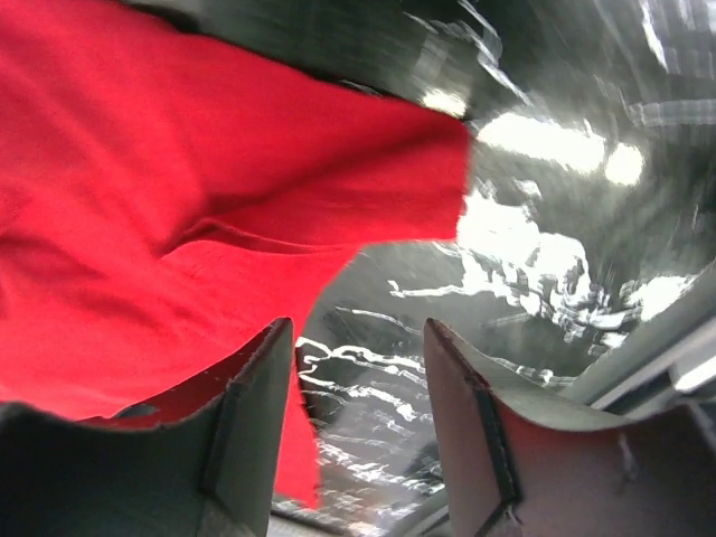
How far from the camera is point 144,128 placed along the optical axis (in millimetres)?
190

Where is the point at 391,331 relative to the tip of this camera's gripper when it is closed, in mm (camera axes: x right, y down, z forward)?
(19, 16, 116)

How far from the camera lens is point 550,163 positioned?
165 mm

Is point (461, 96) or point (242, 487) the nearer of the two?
point (242, 487)

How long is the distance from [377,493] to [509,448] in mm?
489

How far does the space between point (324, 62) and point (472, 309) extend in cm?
14.3

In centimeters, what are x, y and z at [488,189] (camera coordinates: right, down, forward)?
(5.1, -3.4, 17.9)

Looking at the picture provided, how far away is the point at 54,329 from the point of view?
0.333 meters

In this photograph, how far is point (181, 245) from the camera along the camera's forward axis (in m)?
0.238

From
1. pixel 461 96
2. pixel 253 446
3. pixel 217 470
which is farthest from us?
pixel 461 96

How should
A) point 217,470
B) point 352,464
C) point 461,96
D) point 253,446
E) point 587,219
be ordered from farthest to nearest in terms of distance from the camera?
point 352,464 → point 587,219 → point 461,96 → point 253,446 → point 217,470

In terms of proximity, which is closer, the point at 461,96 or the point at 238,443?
the point at 238,443

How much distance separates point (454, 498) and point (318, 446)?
1.158 feet

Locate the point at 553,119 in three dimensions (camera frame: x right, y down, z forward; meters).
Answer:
(0.067, -0.054, 0.153)

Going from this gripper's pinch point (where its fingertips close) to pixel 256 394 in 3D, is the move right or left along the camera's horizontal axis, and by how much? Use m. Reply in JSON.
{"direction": "left", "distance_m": 0.023}

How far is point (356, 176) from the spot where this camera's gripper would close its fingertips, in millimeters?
72

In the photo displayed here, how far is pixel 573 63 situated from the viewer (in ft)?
0.454

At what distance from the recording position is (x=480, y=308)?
0.232 meters

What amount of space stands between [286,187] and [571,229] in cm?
12.5

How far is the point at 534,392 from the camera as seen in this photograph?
8.7cm

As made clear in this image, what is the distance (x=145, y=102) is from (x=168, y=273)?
11.7 centimetres

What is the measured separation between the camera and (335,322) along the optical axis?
0.272 m

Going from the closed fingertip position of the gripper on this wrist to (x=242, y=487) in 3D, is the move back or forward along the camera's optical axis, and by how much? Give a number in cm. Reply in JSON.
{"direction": "back", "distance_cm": 5.9}

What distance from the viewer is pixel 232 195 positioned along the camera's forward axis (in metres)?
0.209

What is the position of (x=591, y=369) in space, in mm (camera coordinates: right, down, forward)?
(131, 55, 250)

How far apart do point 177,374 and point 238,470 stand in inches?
12.10

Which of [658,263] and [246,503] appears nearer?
[246,503]
